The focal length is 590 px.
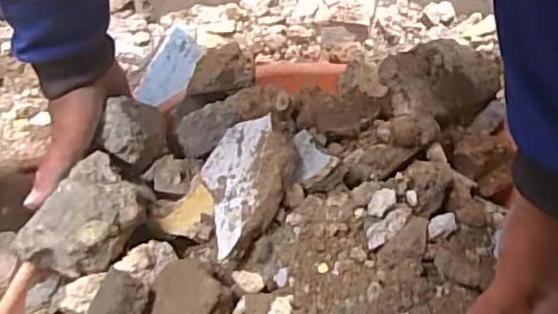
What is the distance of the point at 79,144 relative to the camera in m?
0.504

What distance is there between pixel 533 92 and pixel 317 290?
18.7 centimetres

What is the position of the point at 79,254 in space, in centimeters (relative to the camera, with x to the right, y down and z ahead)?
(-14.0, 6.8, 44.1)

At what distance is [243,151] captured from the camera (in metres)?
0.443

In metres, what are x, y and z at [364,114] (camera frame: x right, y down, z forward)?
(0.071, -0.035, 0.484)

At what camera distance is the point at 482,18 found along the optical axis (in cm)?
92.4

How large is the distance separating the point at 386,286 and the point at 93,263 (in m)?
0.215

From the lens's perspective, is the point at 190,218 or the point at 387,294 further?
the point at 190,218

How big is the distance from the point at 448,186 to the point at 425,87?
0.104m

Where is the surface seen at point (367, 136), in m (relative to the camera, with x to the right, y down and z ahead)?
(0.070, -0.016, 0.466)

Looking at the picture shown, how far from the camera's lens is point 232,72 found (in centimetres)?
57.6

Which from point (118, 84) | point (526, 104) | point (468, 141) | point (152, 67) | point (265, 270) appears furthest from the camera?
point (152, 67)

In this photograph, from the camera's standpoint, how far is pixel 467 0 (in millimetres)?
946

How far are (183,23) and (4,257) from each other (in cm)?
43.2

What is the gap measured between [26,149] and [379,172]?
0.417 metres

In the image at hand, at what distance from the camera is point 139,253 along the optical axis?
45.7cm

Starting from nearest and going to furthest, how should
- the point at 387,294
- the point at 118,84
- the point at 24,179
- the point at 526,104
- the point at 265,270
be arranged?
the point at 526,104
the point at 387,294
the point at 265,270
the point at 118,84
the point at 24,179

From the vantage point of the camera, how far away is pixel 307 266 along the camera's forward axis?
405 mm

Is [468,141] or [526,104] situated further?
[468,141]

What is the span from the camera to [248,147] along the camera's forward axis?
44.2 cm

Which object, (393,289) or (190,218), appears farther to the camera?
(190,218)

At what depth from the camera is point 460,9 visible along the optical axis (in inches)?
37.42

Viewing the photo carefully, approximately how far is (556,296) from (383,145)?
0.519 ft
